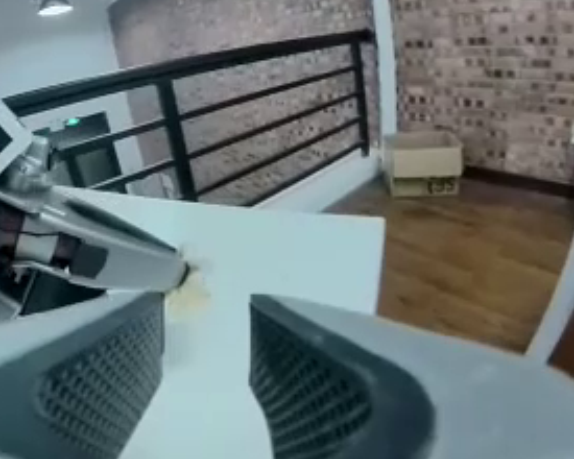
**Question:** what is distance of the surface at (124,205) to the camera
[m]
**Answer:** Around 0.468 meters.

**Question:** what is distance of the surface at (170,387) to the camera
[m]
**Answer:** Around 0.210 meters.

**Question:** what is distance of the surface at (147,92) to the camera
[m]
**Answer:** Around 4.455 meters.

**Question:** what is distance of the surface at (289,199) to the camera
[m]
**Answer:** Around 1.827 meters.

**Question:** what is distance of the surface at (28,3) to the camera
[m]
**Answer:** Around 3.335 meters.

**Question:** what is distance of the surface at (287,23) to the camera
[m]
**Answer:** Around 2.299 meters.

